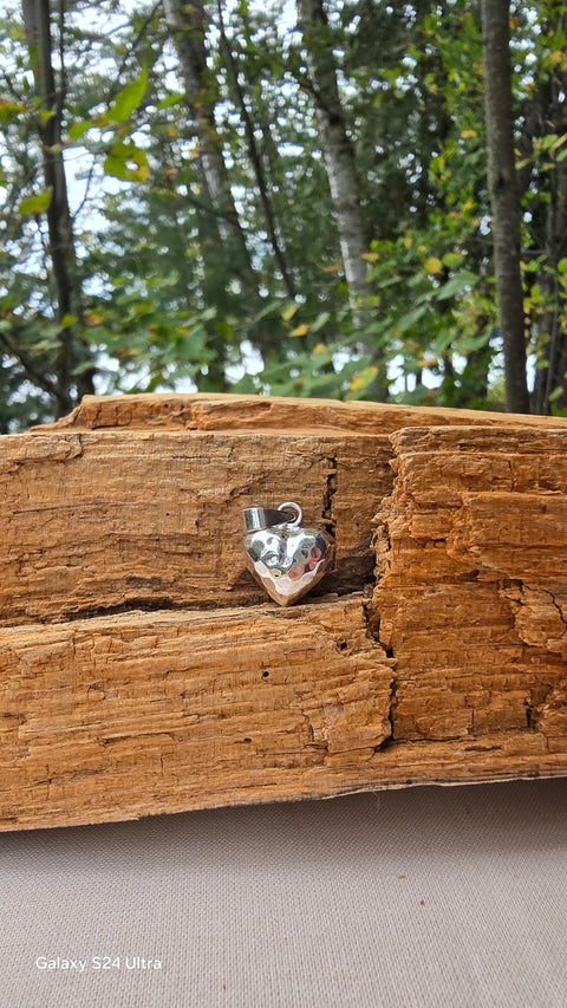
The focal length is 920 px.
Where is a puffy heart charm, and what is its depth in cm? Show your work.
Position in the image: (285, 552)
Edges: (258, 507), (310, 590)
Apparent span = sqrt((310 - 258)**2 + (590 - 507)**2) = 98 px
Actual span ~ 2.3 cm
Depth = focal length * actual span / apparent span = 920 * 2.3 / 98 = 21.6 cm
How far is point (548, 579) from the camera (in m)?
0.223
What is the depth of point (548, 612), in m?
0.221
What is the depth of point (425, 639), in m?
0.221
